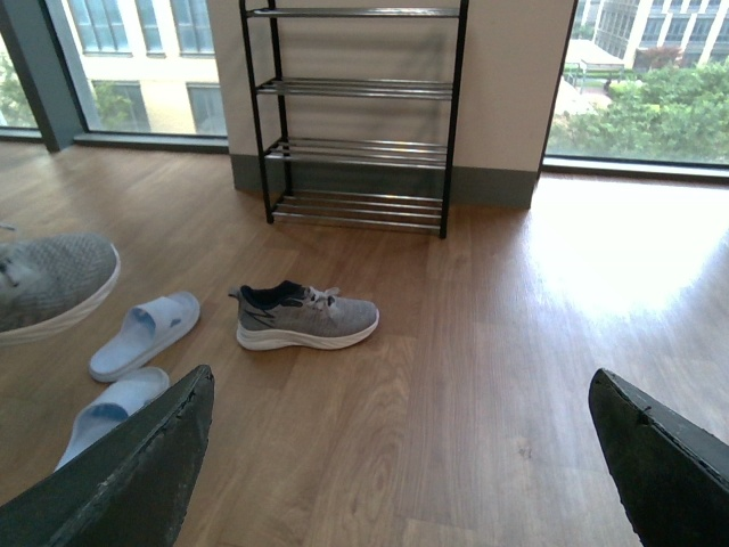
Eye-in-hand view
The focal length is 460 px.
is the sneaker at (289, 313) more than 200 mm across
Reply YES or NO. NO
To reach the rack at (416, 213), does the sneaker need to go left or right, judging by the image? right
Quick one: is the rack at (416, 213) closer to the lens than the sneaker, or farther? farther
